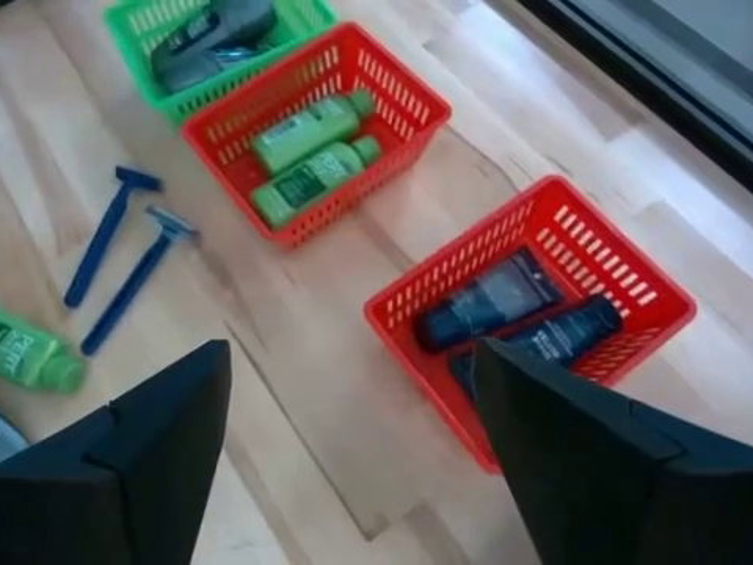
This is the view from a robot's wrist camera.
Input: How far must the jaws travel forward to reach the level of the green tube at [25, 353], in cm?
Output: 19.5
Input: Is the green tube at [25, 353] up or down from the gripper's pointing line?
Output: down
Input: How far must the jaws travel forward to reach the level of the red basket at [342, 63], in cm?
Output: 33.1
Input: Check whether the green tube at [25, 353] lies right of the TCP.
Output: Nope
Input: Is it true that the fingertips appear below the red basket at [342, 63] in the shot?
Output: Yep
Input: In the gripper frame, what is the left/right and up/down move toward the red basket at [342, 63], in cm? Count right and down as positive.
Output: (1.0, -7.4)
